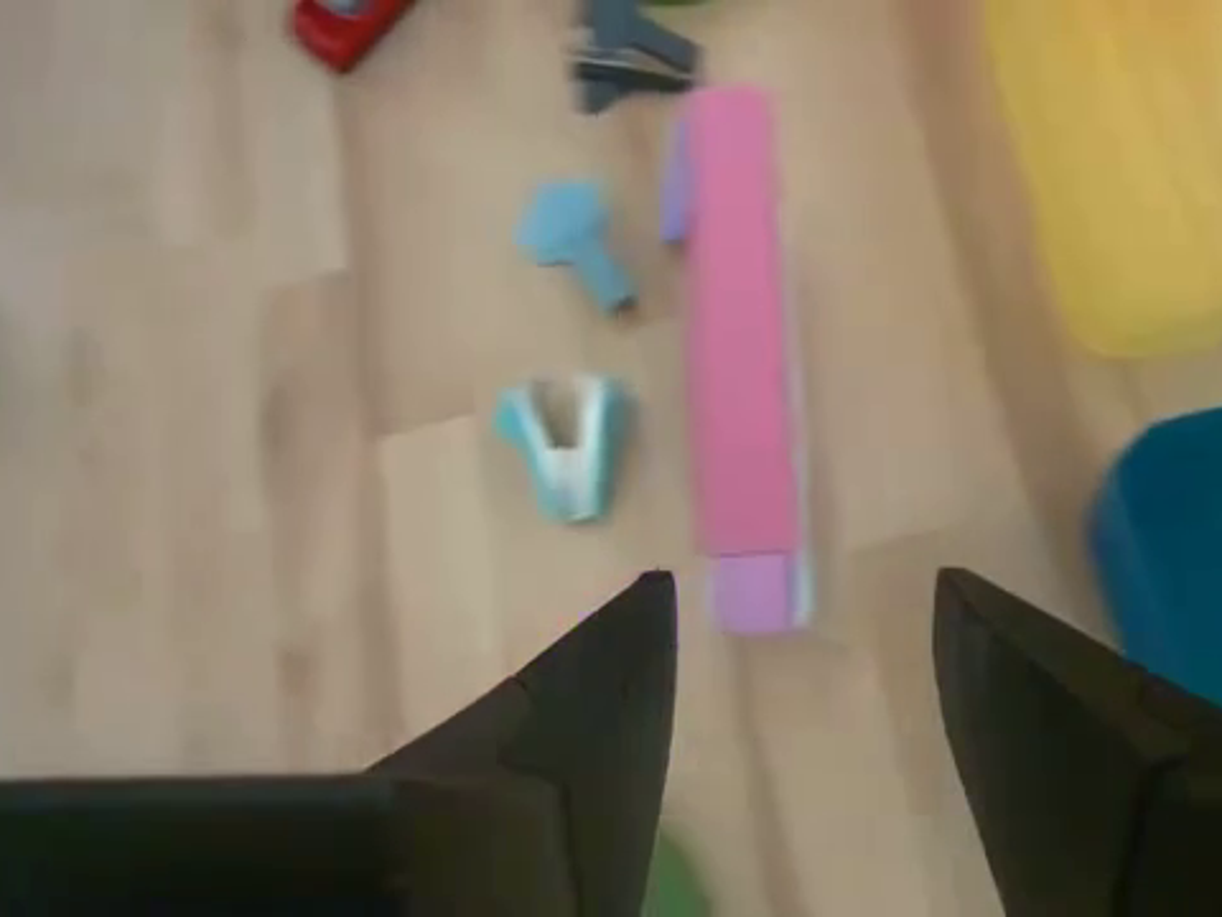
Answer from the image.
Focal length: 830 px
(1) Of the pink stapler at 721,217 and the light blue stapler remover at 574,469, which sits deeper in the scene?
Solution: My answer is the light blue stapler remover.
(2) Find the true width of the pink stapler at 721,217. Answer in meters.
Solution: I'd say 0.033 meters.
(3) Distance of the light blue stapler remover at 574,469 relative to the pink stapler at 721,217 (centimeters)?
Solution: I'd say 11.1 centimeters.
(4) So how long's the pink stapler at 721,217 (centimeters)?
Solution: Approximately 17.2 centimeters.
